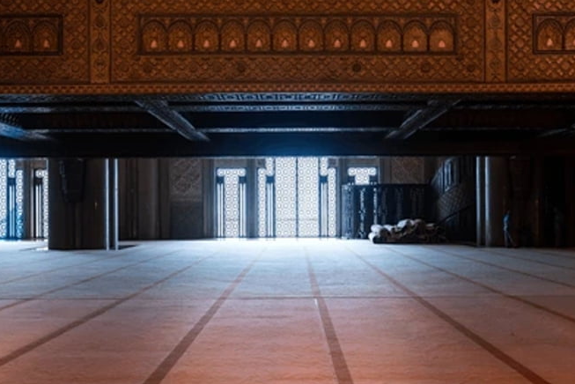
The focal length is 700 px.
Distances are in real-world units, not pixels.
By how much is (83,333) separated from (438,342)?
1729mm

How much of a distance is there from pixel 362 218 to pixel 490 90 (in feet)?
50.2

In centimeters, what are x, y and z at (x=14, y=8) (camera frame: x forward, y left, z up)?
(443, 171, 115)

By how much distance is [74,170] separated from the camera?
12.8 meters

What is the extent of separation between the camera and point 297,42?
14.5 ft

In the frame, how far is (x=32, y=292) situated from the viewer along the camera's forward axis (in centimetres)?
547

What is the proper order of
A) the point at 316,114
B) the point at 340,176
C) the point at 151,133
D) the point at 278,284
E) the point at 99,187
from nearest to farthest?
the point at 278,284 < the point at 316,114 < the point at 151,133 < the point at 99,187 < the point at 340,176

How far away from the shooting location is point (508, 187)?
43.1 ft

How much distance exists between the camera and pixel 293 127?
7409mm

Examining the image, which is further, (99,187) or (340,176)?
(340,176)

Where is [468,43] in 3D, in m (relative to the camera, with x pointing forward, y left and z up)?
(4.47, -1.13, 0.93)

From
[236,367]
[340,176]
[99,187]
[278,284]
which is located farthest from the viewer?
[340,176]

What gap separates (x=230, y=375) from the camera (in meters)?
2.52

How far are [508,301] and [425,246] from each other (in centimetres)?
923

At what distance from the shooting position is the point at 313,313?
13.7 ft

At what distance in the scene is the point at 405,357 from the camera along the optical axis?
2.83 meters

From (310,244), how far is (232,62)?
37.6 feet

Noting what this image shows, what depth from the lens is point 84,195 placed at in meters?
13.1

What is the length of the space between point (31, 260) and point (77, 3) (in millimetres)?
6299

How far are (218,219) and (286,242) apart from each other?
5558 millimetres

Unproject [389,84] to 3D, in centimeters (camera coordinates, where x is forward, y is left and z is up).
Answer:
(446, -64, 67)

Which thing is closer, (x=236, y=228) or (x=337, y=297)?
(x=337, y=297)

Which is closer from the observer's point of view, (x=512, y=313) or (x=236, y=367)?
(x=236, y=367)
